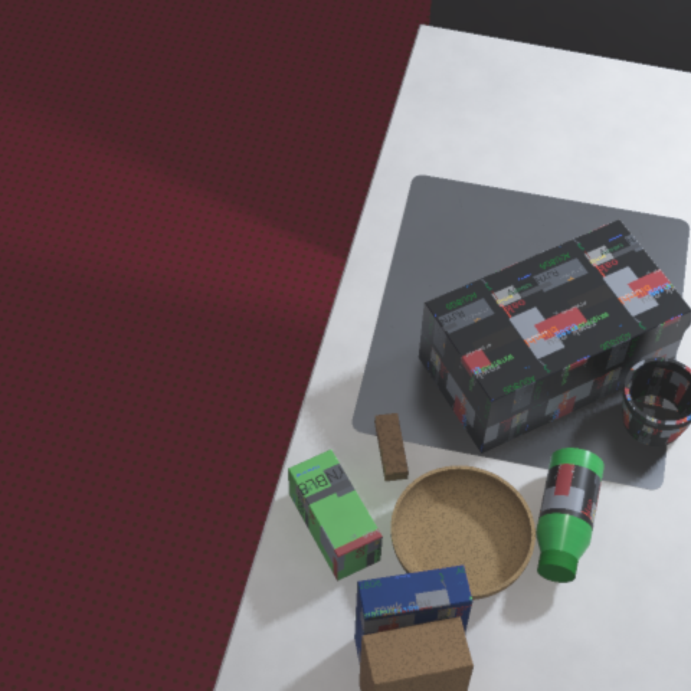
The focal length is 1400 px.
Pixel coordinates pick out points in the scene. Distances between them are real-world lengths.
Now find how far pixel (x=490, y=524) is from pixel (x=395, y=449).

Roughly 0.099 meters

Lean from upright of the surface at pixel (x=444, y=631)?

Roughly 90°

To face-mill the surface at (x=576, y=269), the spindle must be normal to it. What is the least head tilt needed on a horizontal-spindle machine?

Roughly 90°

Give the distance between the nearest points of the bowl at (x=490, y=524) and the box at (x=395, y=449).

Roughly 0.019 meters

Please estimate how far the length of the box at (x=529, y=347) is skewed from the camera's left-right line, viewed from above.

Roughly 28°

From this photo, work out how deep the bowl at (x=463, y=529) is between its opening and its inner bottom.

Roughly 0.025 meters

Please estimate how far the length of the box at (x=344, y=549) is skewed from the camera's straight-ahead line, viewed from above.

Roughly 29°

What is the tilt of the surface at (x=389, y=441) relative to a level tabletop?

Roughly 1°

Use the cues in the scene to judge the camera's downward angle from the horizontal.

Roughly 57°

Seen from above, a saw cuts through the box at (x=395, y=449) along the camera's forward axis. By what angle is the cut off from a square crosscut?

Roughly 82°

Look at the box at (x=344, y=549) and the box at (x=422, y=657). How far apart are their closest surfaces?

Roughly 0.085 meters

